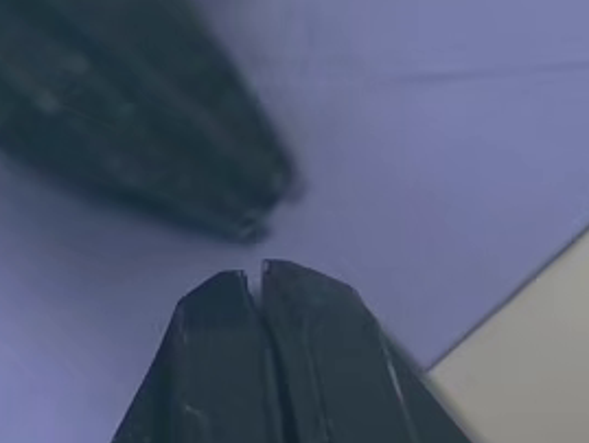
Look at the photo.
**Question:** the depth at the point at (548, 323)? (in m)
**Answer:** Approximately 0.098 m.

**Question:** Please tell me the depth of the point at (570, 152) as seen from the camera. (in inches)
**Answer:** About 4.2 in.

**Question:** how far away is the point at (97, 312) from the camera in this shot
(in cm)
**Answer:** The camera is 10.7 cm from the point at (97, 312).

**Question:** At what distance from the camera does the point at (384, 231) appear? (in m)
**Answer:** 0.106 m or so.

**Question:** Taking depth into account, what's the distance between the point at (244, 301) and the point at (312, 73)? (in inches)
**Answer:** approx 1.8 in

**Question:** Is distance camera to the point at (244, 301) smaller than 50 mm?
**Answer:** no

